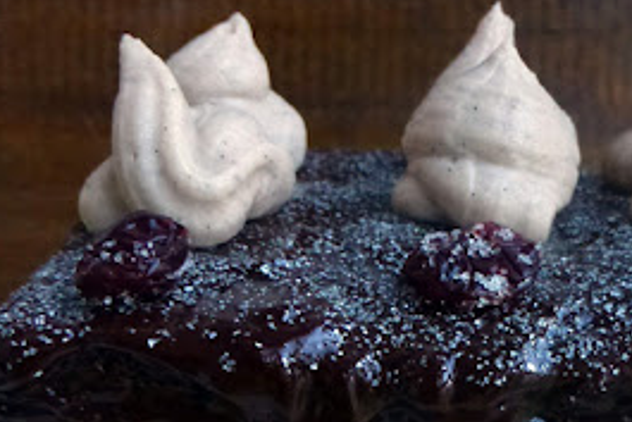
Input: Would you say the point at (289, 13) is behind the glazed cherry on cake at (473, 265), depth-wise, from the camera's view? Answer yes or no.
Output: yes
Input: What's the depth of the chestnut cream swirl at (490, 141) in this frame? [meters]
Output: 0.300
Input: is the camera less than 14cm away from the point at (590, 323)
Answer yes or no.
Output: no
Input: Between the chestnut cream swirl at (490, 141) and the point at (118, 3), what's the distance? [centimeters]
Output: 13.9
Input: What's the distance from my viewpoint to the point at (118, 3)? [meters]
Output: 0.407
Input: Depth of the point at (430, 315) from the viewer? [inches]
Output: 10.7
